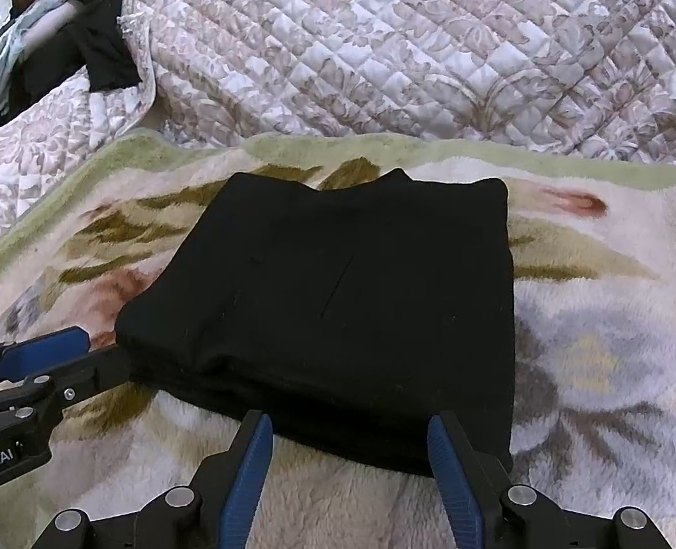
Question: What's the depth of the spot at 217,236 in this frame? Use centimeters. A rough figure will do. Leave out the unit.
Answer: 24

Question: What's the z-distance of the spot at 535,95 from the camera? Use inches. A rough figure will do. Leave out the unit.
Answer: 14

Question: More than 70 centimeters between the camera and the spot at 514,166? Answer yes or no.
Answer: No

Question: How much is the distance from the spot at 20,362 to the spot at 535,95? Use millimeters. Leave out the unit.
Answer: 475

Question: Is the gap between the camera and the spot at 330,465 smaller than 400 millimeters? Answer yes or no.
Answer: Yes

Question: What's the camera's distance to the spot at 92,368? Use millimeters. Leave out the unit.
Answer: 140

